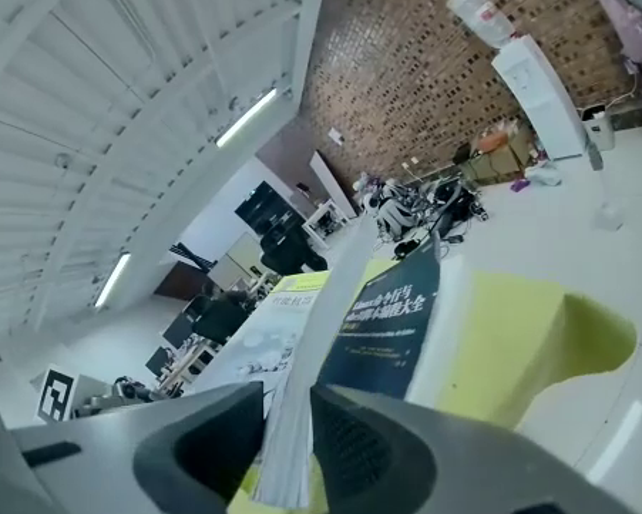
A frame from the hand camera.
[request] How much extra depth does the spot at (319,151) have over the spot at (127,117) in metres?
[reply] 3.22 m
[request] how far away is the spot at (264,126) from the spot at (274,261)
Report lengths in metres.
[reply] 3.16 m
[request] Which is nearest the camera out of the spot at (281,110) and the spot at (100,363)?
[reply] the spot at (100,363)
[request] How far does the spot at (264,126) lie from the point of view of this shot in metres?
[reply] 3.75 m
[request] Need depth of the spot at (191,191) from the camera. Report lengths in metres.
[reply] 3.39 m
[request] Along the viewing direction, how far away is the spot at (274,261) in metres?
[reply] 1.99 m
